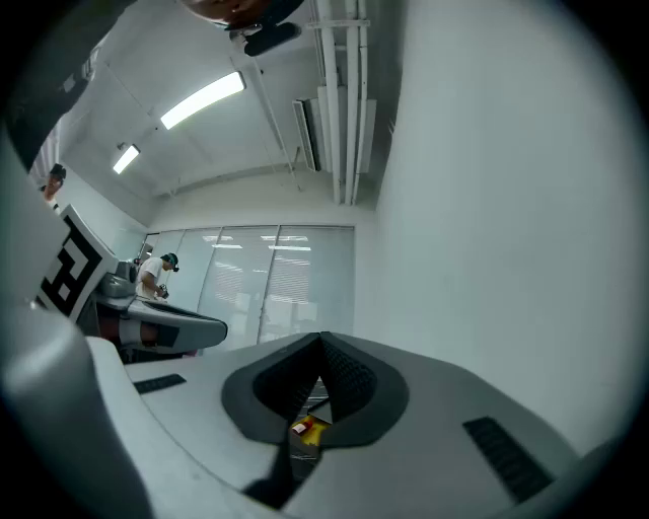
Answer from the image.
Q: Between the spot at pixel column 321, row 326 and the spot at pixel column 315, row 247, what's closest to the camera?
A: spot at pixel column 321, row 326
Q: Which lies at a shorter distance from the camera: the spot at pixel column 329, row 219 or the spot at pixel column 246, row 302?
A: spot at pixel column 246, row 302
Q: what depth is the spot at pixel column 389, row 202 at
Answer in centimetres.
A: 138
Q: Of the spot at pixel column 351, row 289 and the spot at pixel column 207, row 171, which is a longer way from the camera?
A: spot at pixel column 207, row 171
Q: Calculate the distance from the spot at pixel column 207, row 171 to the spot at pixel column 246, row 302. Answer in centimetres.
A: 263
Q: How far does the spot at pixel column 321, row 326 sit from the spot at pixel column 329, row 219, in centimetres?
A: 140
